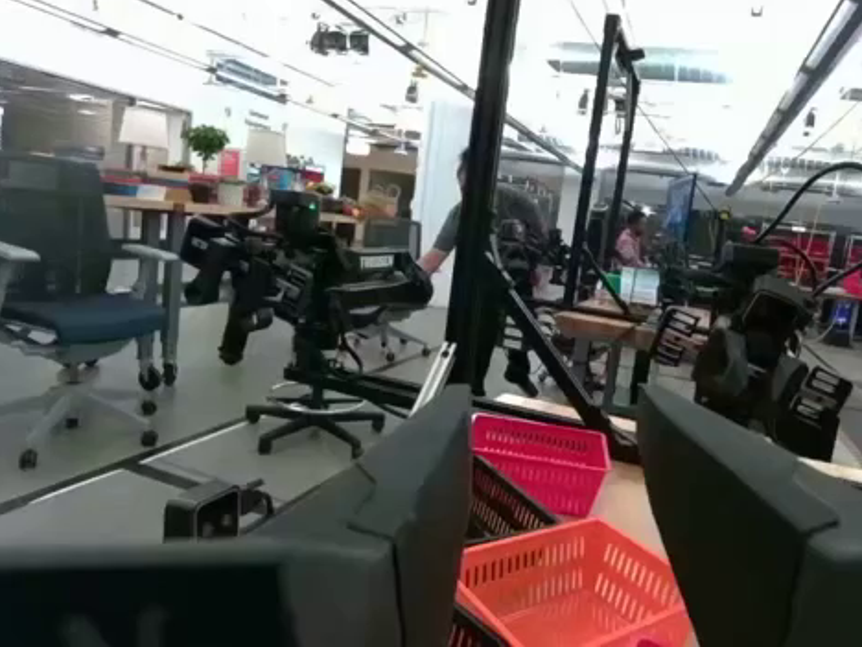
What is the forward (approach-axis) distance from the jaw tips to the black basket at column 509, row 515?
~12.7 in
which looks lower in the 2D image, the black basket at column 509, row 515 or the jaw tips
the black basket at column 509, row 515
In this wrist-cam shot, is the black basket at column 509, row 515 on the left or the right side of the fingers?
left
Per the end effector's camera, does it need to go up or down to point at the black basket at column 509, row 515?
down
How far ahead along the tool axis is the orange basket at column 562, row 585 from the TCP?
~10.1 in
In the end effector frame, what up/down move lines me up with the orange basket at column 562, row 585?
down: 11.6 in
